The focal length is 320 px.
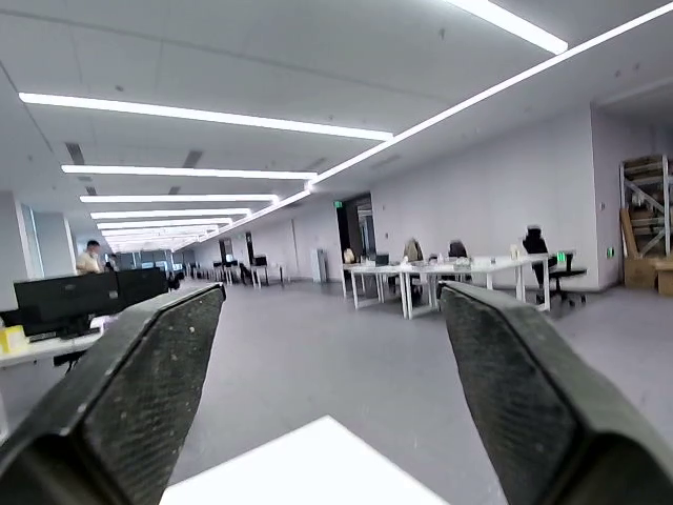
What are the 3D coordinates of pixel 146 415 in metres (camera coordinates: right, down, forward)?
(-0.036, 0.028, 0.063)

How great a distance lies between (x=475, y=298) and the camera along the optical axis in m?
0.078

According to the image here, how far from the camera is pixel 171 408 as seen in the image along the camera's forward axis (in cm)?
7.1

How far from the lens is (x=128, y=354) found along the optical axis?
0.060 m

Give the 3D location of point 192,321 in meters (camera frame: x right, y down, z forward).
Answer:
(-0.036, 0.012, 0.081)

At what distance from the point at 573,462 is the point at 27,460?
8.1 cm

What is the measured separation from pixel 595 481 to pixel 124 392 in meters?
0.079

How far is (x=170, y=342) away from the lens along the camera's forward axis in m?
0.071

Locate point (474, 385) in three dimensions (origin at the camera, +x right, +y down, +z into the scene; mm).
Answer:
(35, 28, 78)

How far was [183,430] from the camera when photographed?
0.076 m

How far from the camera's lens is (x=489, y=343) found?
7.1cm

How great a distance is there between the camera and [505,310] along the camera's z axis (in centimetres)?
6.9

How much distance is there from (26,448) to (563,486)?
8.3 cm

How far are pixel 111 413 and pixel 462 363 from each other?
0.078 metres

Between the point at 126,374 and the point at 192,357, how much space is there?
0.022 meters

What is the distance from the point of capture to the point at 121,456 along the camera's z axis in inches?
2.20

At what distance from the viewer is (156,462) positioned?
0.213 ft
